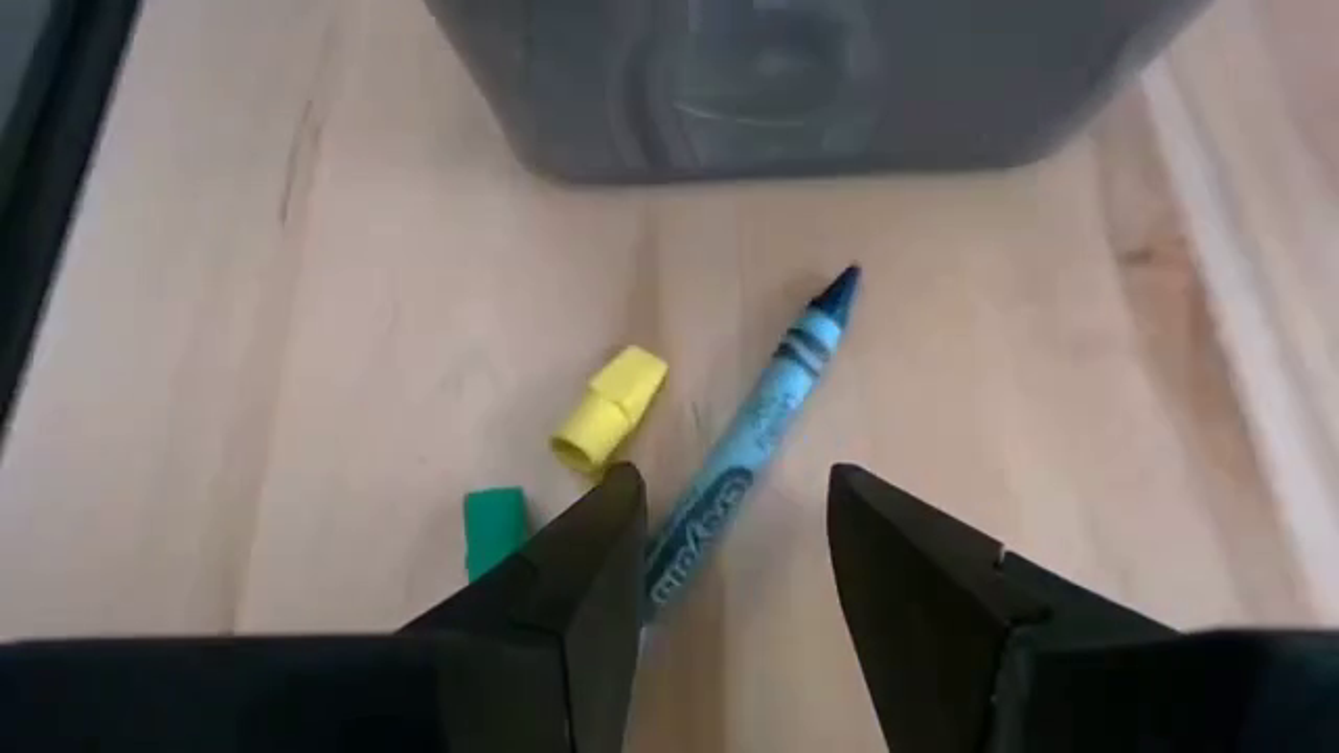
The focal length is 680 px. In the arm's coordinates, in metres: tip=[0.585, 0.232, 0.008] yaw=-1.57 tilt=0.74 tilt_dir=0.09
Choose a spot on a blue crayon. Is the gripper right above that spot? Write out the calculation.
Blue crayon: pixel (756, 438)
Where the gripper would land: (748, 494)
Gap right in the image ≈ 0.002 m
Gap up in the image ≈ 0.009 m
Image right, in the arm's axes = (cos(yaw), sin(yaw)) = (cos(-1.57), sin(-1.57)) = (0.001, -1.000)
Image up, in the arm's axes = (-sin(yaw), cos(yaw)) = (1.000, 0.001)
Move = gap right · image right + gap up · image up = 0.002 · (0.001, -1.000) + 0.009 · (1.000, 0.001) = (0.009, -0.002) m
New position = tip + move = (0.585, 0.232) + (0.009, -0.002) = (0.594, 0.230) m
Length of the move = √(0.009² + (-0.002)²) = 0.009 m
Lined up (within 0.02 m)? 0.009 < 0.02, so yes
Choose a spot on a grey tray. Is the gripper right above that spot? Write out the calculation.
Grey tray: pixel (814, 84)
Where the gripper would land: (748, 494)
Gap right in the image ≈ 0.013 m
Gap up in the image ≈ 0.062 m
Image right, in the arm's axes = (cos(yaw), sin(yaw)) = (cos(-1.57), sin(-1.57)) = (0.001, -1.000)
Image up, in the arm's axes = (-sin(yaw), cos(yaw)) = (1.000, 0.001)
Move = gap right · image right + gap up · image up = 0.013 · (0.001, -1.000) + 0.062 · (1.000, 0.001) = (0.062, -0.013) m
New position = tip + move = (0.585, 0.232) + (0.062, -0.013) = (0.647, 0.219) m
Length of the move = √(0.062² + (-0.013)²) = 0.063 m
Lined up (within 0.02 m)? 0.063 ≥ 0.02, so no
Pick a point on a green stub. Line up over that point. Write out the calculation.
Green stub: pixel (496, 530)
Where the gripper would land: (748, 494)
Gap right in the image ≈ -0.040 m
Gap up in the image ≈ -0.007 m
Image right, in the arm's axes = (cos(yaw), sin(yaw)) = (cos(-1.57), sin(-1.57)) = (0.001, -1.000)
Image up, in the arm's axes = (-sin(yaw), cos(yaw)) = (1.000, 0.001)
Move = gap right · image right + gap up · image up = -0.040 · (0.001, -1.000) + (-0.007) · (1.000, 0.001) = (-0.007, 0.040) m
New position = tip + move = (0.585, 0.232) + (-0.007, 0.040) = (0.578, 0.272) m
Length of the move = √((-0.007)² + 0.040²) = 0.041 m
Lined up before the move (within 0.02 m)? 0.041 ≥ 0.02, so no
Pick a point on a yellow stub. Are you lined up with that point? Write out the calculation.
Yellow stub: pixel (609, 404)
Where the gripper would land: (748, 494)
Gap right in the image ≈ -0.023 m
Gap up in the image ≈ 0.014 m
Image right, in the arm's axes = (cos(yaw), sin(yaw)) = (cos(-1.57), sin(-1.57)) = (0.001, -1.000)
Image up, in the arm's axes = (-sin(yaw), cos(yaw)) = (1.000, 0.001)
Move = gap right · image right + gap up · image up = -0.023 · (0.001, -1.000) + 0.014 · (1.000, 0.001) = (0.014, 0.023) m
New position = tip + move = (0.585, 0.232) + (0.014, 0.023) = (0.599, 0.255) m
Length of the move = √(0.014² + 0.023²) = 0.027 m
Lined up (within 0.02 m)? 0.027 ≥ 0.02, so no
